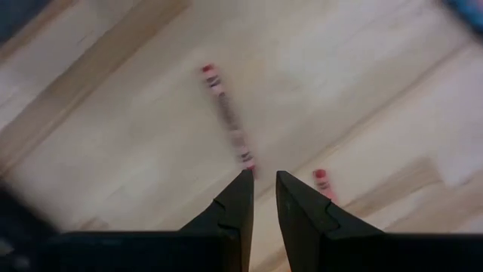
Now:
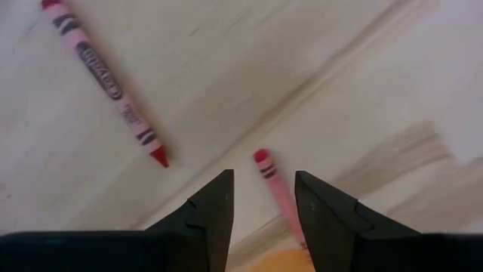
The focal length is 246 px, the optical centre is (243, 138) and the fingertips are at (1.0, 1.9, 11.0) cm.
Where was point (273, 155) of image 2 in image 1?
[327, 174]
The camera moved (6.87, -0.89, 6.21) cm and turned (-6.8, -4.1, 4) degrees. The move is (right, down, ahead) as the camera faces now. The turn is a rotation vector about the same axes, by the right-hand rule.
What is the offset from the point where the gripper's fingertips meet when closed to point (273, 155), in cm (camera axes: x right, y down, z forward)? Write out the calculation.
Same point in image 1: (327, 174)
Lens distortion: small
With the camera's turn undone = (327, 174) rotated by (6.8, 4.1, -4) degrees = (348, 138)
Parallax in x = 348 - 273 = 75 px
Pixels from centre = 348 - 243 = 105 px
Depth = (focal length * move right - pixels from centre * move ahead) / parallax = (246 * 6.87 - 105 * 6.21) / 75 = (1690.02 - 652.05) / 75 = 1037.97 / 75 = 13.8 cm
Right of the camera = (x - centre x) * depth / focal length = (273 - 243) * 13.8 / 246 = 1.7 cm
Down from the camera = (y - centre y) * depth / focal length = (155 - 138) * 13.8 / 246 = 1.0 cm
Offset = (right, down, depth) - fingertips = (1.7, 1.0, 13.8) - (1.0, 1.9, 11.0) = (0.7, -0.9, 2.8) cm
Is that point where the fingertips would close? no
